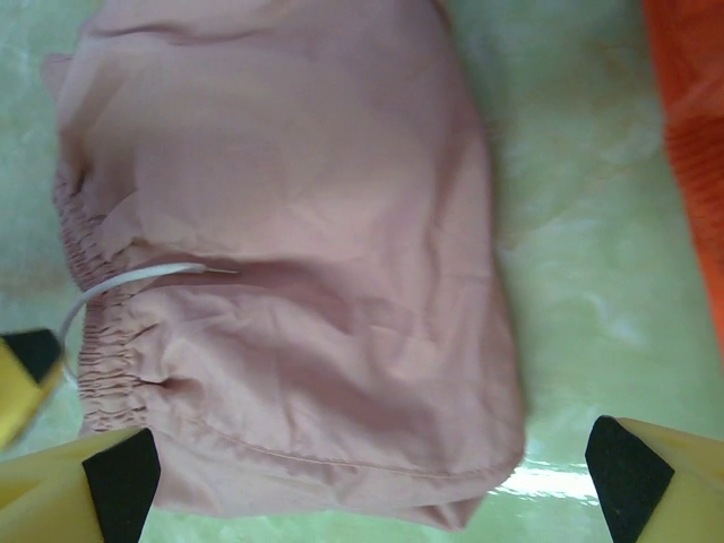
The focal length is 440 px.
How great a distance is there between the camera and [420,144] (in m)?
0.188

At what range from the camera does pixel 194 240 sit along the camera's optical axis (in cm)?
23.2

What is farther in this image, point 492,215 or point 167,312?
point 167,312

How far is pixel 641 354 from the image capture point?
0.577ft

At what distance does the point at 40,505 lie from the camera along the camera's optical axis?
0.063m

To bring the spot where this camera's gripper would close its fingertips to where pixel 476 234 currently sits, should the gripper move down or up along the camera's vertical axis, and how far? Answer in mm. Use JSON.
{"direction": "up", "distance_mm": 52}

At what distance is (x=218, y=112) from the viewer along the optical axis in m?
0.219

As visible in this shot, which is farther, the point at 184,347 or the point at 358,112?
the point at 184,347

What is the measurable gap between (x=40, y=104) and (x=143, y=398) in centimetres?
26.8

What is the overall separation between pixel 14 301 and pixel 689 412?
0.478m

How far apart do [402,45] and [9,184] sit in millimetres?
363

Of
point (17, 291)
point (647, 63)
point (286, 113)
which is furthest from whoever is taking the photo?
point (17, 291)

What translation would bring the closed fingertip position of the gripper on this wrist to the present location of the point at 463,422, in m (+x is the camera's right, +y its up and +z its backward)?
(0.040, -0.027, -0.092)

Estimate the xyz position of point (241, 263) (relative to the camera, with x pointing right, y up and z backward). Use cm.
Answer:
(-6.4, 0.5, -22.9)

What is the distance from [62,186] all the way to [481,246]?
250 millimetres

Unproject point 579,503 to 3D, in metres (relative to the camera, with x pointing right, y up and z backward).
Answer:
(0.094, -0.101, -0.190)

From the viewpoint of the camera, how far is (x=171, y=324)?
0.223 metres

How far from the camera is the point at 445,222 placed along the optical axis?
0.629 ft

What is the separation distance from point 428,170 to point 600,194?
71 millimetres

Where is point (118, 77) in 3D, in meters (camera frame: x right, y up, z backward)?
(-0.133, 0.105, -0.234)

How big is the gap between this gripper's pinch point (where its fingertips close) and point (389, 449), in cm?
10.1

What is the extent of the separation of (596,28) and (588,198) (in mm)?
68

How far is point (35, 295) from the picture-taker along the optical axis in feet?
1.189

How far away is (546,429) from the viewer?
194mm

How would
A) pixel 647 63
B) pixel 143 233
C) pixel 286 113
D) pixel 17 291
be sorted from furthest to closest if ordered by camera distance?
pixel 17 291
pixel 143 233
pixel 286 113
pixel 647 63

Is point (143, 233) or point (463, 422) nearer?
point (463, 422)

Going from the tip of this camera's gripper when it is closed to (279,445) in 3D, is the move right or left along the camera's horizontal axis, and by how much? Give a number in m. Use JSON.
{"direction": "left", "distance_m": 0.041}
